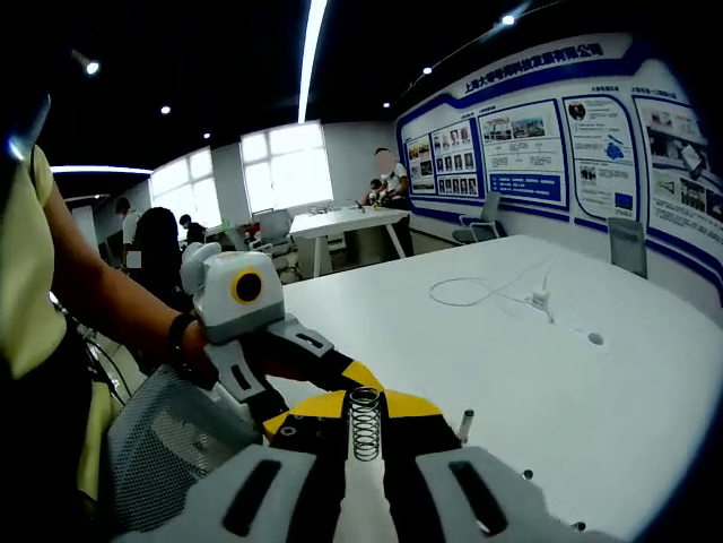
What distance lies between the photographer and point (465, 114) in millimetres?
2392

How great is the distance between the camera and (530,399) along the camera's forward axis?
9.62 inches

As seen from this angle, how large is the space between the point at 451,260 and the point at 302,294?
1.696ft

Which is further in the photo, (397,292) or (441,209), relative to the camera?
(441,209)

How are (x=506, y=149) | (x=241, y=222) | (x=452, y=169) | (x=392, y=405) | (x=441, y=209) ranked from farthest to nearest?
(x=241, y=222), (x=441, y=209), (x=452, y=169), (x=506, y=149), (x=392, y=405)

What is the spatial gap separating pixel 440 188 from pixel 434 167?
365 mm

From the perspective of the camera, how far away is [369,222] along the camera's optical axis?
2241 millimetres

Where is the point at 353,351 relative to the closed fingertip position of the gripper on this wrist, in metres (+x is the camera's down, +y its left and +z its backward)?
(0.070, 0.028, -0.301)

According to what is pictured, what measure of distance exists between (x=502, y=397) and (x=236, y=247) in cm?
248.9

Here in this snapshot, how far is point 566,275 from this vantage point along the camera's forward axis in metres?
0.556

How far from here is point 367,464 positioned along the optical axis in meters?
0.214

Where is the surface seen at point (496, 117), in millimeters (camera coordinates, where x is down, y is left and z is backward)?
(-1858, -1491, -1943)

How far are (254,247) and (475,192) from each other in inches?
118.15

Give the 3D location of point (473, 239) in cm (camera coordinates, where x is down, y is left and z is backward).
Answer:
(-45.3, -120.7, -244.9)

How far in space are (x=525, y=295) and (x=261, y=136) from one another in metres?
4.978

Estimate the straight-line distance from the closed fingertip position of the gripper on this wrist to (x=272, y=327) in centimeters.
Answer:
13.3

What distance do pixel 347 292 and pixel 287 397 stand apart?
384mm

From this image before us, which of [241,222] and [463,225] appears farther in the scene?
[241,222]

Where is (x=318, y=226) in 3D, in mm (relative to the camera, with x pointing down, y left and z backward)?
(-487, 442, -2125)

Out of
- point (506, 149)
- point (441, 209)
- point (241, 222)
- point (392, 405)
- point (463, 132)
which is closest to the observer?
point (392, 405)

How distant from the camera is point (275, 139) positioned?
12.619 ft

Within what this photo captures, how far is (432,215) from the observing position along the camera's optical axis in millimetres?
4059

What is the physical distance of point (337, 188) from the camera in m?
4.477

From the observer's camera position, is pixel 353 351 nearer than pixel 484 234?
Yes

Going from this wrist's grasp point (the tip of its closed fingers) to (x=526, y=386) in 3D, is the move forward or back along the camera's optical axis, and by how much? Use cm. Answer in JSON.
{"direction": "forward", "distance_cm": 14.3}

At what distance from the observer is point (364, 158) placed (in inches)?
174.67

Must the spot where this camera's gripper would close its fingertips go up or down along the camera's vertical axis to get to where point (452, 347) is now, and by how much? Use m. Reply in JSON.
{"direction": "down", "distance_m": 0.059}
